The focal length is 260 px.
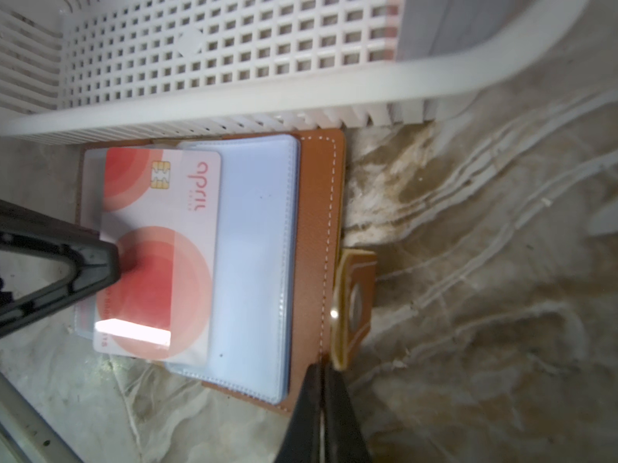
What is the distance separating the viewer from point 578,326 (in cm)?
6.8

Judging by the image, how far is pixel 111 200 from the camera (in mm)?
128

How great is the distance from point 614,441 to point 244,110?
127mm

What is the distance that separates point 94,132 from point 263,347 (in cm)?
11.2

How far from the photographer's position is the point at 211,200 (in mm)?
109

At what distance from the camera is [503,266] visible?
76 mm

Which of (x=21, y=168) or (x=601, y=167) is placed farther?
(x=21, y=168)

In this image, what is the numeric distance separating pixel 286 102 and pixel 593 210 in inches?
3.45

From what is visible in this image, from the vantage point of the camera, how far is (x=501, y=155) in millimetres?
77

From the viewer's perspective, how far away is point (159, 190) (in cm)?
11.7

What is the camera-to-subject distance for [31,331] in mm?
189

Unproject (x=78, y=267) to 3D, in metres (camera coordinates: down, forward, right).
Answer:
(0.013, 0.108, -0.091)

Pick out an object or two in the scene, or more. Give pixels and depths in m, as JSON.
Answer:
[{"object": "white slotted basket", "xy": [239, 56], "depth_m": 0.117}, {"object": "tan card holder", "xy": [315, 224], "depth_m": 0.096}]

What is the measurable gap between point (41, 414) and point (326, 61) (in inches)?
10.41

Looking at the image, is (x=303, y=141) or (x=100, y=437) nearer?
(x=303, y=141)

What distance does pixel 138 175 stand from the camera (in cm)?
12.1

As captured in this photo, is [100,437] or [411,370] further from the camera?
[100,437]

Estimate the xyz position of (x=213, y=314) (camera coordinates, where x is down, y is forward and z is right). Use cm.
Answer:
(3.1, 10.7, -3.8)
